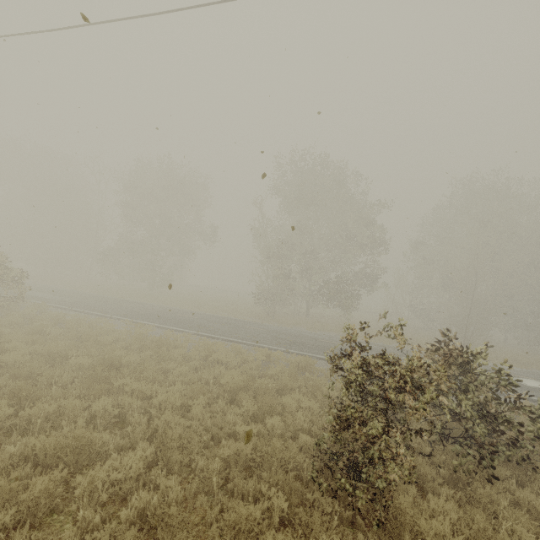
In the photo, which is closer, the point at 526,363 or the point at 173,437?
the point at 173,437

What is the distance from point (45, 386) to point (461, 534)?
366 inches

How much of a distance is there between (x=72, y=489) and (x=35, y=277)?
33734 millimetres

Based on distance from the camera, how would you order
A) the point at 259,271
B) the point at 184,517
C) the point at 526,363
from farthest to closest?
the point at 259,271 → the point at 526,363 → the point at 184,517

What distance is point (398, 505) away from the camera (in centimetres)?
417

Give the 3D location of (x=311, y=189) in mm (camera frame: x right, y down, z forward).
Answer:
(3640, -7023, 23531)

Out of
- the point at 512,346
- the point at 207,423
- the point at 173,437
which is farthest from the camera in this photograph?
the point at 512,346

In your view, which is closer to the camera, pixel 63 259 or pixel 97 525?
pixel 97 525

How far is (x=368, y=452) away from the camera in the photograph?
156 inches

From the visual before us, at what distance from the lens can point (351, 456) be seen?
4605 millimetres

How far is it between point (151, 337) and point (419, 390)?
1091cm

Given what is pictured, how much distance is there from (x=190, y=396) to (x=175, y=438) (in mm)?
2139

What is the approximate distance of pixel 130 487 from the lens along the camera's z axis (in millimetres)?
4285

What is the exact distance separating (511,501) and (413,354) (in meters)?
4.06

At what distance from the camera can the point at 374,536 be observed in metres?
4.00

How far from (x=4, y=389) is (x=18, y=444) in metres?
2.59

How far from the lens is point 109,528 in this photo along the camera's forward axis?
338cm

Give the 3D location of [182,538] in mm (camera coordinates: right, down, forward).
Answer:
(-1148, 3534, 3551)

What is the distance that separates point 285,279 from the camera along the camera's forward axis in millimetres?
24156

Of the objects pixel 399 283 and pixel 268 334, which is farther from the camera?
pixel 399 283

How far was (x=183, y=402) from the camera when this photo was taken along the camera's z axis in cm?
680

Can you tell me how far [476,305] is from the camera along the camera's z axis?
2194cm
